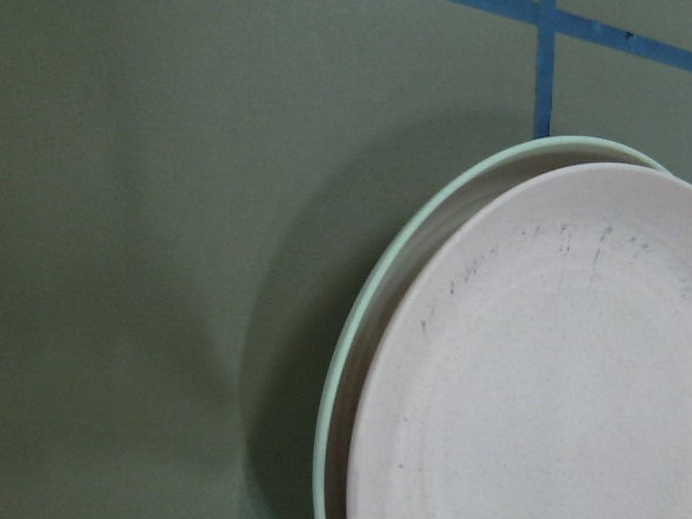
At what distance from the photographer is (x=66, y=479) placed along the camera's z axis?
0.532 feet

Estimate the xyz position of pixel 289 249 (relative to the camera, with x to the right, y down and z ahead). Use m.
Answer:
(-0.019, -0.003, 0.190)

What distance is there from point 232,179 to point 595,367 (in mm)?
167

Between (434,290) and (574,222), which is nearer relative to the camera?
(434,290)

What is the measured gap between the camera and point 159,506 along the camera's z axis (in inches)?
6.84

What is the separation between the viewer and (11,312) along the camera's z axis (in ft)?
0.510

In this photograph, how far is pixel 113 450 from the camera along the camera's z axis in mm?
167

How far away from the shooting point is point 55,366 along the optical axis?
160 millimetres

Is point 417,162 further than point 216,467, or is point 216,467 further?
point 417,162

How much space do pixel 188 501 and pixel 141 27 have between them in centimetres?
14.8

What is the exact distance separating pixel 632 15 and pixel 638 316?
14.2 centimetres

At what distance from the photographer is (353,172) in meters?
0.199

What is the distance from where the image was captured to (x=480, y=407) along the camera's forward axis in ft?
0.686

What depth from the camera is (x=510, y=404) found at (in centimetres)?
21.5

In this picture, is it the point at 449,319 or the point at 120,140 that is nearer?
the point at 120,140

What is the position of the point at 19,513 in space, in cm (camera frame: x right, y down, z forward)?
(-9.3, 7.3, 15.7)

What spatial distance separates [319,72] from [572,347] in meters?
0.148

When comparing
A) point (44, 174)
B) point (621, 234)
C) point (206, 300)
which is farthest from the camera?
point (621, 234)

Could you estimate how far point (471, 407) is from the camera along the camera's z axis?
8.16 inches

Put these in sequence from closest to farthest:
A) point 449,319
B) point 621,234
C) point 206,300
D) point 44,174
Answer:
point 44,174 < point 206,300 < point 449,319 < point 621,234

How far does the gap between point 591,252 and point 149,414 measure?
17.6cm

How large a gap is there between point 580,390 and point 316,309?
0.390 ft

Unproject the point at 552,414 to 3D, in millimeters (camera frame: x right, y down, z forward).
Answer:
(85, 63, 222)
